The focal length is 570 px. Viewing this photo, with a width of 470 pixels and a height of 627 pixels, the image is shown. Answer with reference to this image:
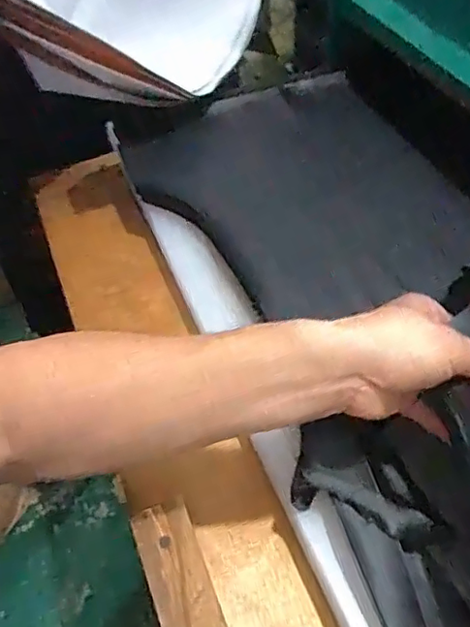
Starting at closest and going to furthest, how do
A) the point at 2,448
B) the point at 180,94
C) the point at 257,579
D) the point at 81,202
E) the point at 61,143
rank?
the point at 2,448 < the point at 257,579 < the point at 180,94 < the point at 81,202 < the point at 61,143

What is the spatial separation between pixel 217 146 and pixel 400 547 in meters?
0.54

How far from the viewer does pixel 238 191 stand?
803mm

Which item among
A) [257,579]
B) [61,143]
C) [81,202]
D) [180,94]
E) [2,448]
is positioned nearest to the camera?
[2,448]

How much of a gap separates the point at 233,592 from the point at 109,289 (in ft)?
1.05

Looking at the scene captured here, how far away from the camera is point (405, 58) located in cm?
66.4

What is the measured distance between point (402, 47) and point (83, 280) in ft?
1.50

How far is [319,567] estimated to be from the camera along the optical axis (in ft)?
1.31

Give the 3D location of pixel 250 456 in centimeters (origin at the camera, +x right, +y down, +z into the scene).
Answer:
(1.3, 11.5, 48.8)

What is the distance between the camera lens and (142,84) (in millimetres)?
534

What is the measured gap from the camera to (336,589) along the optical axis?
1.283ft

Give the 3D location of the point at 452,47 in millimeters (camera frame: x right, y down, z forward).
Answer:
(314, -386, 787)

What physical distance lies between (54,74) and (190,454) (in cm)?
36.4

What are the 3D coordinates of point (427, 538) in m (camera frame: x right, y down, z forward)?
(0.121, 0.138, 0.375)

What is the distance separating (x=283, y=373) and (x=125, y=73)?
1.112 feet

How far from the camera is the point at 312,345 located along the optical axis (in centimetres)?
33.1

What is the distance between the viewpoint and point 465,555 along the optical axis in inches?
14.39

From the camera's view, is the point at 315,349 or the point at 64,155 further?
the point at 64,155

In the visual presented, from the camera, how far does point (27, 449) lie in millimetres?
333

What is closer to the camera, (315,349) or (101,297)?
(315,349)

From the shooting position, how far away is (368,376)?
33.4 cm

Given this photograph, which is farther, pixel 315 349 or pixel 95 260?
pixel 95 260
